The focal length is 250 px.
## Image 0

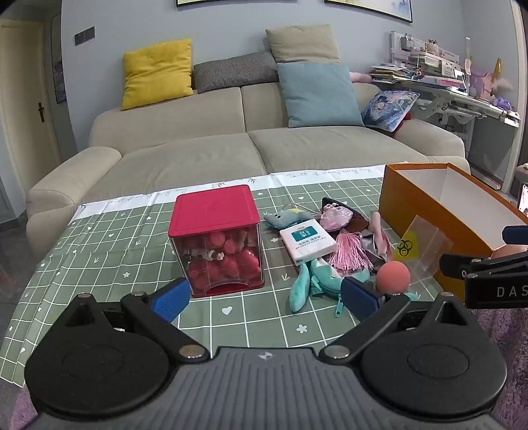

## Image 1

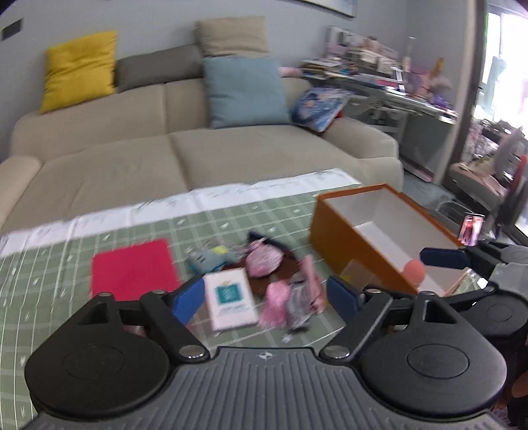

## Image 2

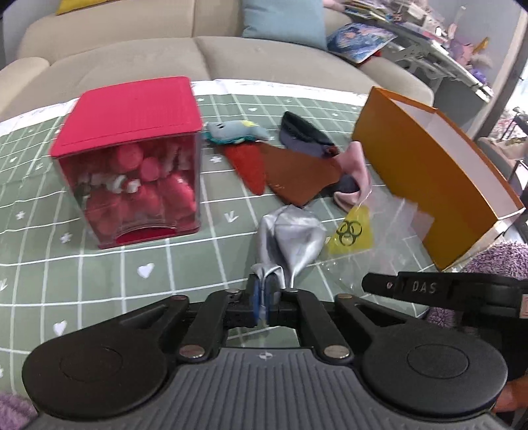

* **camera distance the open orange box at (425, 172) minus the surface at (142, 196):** 8.9 centimeters.
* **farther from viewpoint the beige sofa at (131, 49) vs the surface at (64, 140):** The beige sofa at (131, 49).
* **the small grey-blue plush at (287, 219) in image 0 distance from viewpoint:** 45.2 centimeters.
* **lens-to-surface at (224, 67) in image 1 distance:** 110.6 centimeters.
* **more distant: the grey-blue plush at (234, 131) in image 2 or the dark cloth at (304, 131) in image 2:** The dark cloth.
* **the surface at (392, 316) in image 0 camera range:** 7.1 centimeters.
